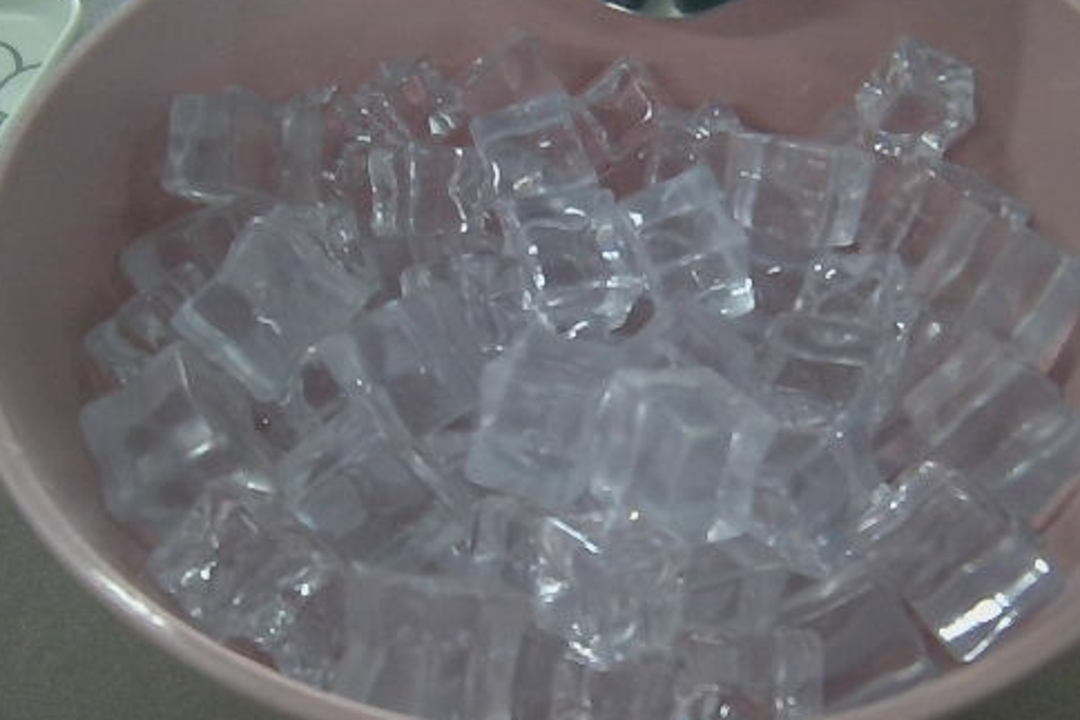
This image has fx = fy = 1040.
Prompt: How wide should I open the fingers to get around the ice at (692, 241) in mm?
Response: ~22 mm.

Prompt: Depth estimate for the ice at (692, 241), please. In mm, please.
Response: ~208 mm.

